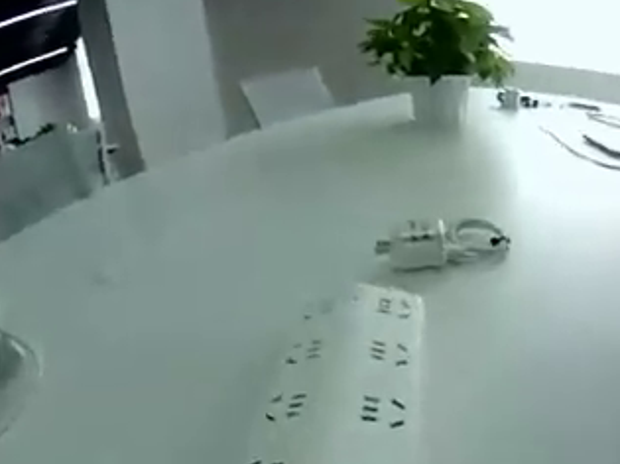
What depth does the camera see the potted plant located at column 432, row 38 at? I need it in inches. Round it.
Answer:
From the lens, the potted plant located at column 432, row 38 is about 33 inches away.
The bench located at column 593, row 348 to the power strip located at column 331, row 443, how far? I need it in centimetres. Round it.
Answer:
A straight line from the bench located at column 593, row 348 to the power strip located at column 331, row 443 would be 20 centimetres long.
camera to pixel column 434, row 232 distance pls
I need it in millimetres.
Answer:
From where the picture was taken, pixel column 434, row 232 is about 357 millimetres away.
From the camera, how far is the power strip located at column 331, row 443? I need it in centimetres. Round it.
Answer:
The z-distance from the camera to the power strip located at column 331, row 443 is 18 centimetres.
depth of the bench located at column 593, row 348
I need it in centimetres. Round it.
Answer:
The bench located at column 593, row 348 lies at roughly 24 centimetres from the camera.
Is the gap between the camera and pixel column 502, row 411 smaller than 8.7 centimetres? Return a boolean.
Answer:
False
